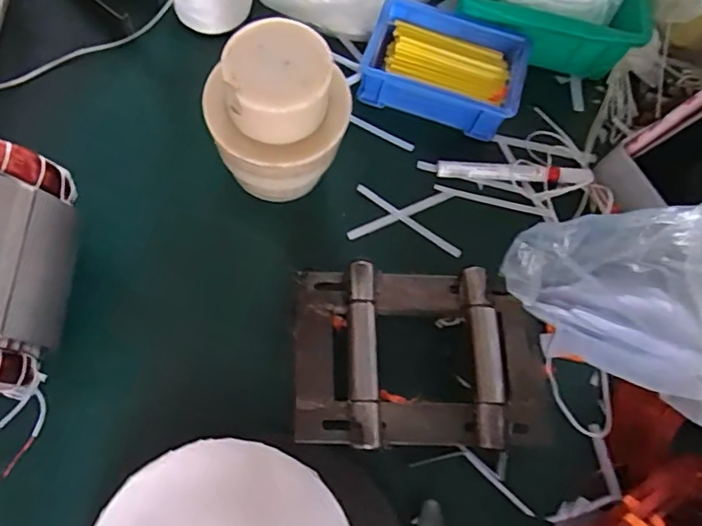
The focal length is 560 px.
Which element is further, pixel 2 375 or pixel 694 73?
pixel 694 73

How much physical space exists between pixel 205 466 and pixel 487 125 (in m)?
0.388

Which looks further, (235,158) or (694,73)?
(694,73)

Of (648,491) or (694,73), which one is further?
(694,73)

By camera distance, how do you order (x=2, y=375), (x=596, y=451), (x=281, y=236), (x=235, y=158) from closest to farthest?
(x=2, y=375) → (x=235, y=158) → (x=596, y=451) → (x=281, y=236)

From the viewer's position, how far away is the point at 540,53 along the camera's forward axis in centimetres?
55.5

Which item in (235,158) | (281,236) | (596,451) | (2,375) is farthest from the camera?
(281,236)

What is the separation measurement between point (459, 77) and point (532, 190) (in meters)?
0.127

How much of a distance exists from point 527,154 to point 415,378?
0.790 ft

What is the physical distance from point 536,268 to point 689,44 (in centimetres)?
28.8

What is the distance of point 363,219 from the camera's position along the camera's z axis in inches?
20.44

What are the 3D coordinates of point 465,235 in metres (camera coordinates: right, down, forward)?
(0.104, -0.027, 0.527)

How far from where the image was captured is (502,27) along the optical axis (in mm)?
531

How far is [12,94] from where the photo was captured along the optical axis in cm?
50.5

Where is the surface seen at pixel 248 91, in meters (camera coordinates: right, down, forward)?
(-0.071, -0.120, 0.377)

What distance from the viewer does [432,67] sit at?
537mm

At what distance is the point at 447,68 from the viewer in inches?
21.10

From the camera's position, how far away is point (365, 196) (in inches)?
20.73

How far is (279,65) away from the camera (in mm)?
384

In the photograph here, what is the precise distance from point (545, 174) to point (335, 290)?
0.755 ft

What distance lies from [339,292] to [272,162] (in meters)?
0.124

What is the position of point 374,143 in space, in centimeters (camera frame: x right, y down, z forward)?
(2.3, -11.8, 54.7)

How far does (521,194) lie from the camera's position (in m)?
0.541
